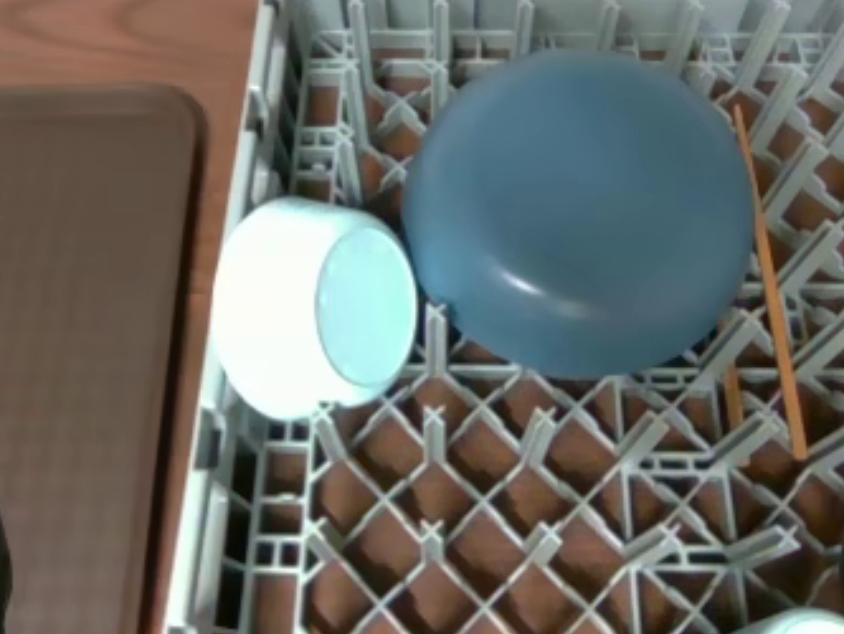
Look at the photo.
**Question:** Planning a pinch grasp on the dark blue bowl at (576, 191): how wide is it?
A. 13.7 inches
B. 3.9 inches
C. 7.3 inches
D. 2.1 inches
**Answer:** C

